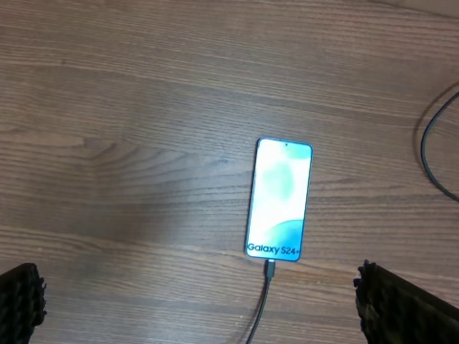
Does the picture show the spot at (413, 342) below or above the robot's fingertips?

Below.

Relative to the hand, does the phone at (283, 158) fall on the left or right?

Right.

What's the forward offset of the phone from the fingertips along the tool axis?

30.8 cm.

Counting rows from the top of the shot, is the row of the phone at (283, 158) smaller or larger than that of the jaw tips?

Smaller.

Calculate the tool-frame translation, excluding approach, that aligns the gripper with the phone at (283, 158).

12.1 cm right / 9.2 cm down.

